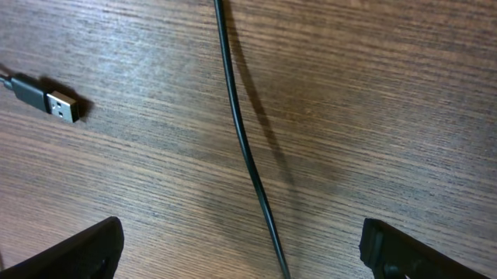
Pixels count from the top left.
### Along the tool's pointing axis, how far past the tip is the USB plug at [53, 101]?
0.04 m

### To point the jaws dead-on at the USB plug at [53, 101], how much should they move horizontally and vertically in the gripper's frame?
0.09 m to the left and 0.04 m up

